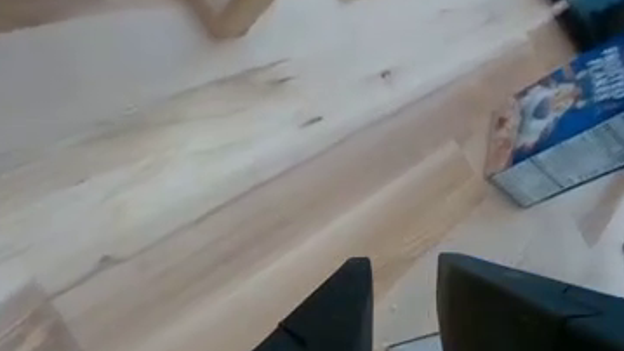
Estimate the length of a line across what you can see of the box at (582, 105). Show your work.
True size ≈ 7.5 cm
Endpoints: (566, 66), (609, 172)
Apparent size = sqrt((609 - 566)^2 + (172 - 66)^2) = 114 px
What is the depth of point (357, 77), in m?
0.343
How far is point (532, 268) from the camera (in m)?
0.378
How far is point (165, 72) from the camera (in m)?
0.257
